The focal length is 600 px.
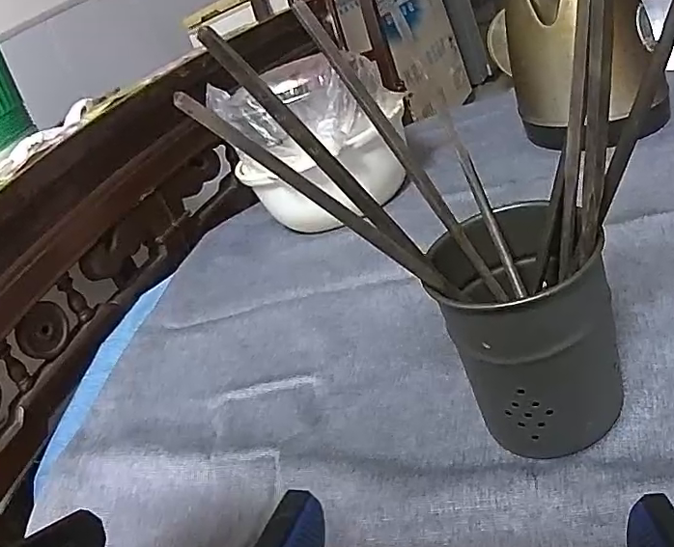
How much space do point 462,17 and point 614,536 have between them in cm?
283.8

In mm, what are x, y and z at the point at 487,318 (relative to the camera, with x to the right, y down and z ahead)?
(58, 17, 225)

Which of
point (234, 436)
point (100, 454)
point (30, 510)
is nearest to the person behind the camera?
point (234, 436)

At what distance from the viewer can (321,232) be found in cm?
59.2

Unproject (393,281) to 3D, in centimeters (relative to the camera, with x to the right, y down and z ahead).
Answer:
(4.4, 0.6, 46.0)

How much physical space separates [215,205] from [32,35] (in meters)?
1.251

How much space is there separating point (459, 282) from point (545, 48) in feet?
1.095

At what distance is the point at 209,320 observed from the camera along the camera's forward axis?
21.26 inches

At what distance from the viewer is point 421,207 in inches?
21.67

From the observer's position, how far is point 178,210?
726 mm

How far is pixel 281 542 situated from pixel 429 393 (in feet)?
0.798

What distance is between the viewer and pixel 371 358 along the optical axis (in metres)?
0.390

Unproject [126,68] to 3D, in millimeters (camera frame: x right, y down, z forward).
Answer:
(-729, -692, 1837)

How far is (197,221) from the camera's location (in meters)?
0.751

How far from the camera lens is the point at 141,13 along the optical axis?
188.6cm

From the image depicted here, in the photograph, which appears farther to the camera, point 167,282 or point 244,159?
point 167,282

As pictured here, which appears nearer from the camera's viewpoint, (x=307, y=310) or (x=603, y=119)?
(x=603, y=119)

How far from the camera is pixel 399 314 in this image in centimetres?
42.0

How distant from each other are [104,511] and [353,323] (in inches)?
9.10

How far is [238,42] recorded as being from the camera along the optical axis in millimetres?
806

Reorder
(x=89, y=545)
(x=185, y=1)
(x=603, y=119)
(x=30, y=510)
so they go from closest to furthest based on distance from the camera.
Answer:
(x=89, y=545), (x=603, y=119), (x=30, y=510), (x=185, y=1)

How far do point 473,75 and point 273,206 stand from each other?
8.153 ft
